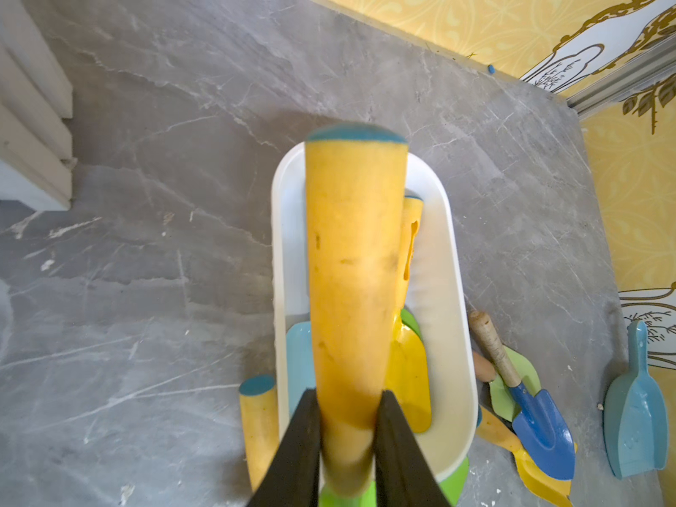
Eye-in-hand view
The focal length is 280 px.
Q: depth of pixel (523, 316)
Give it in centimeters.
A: 37.6
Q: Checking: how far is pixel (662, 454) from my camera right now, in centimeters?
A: 43.0
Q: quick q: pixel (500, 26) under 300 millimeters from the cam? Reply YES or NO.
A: NO
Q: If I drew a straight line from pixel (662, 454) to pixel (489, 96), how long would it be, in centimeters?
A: 57.7
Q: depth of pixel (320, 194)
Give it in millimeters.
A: 72
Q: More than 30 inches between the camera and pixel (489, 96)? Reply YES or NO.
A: NO
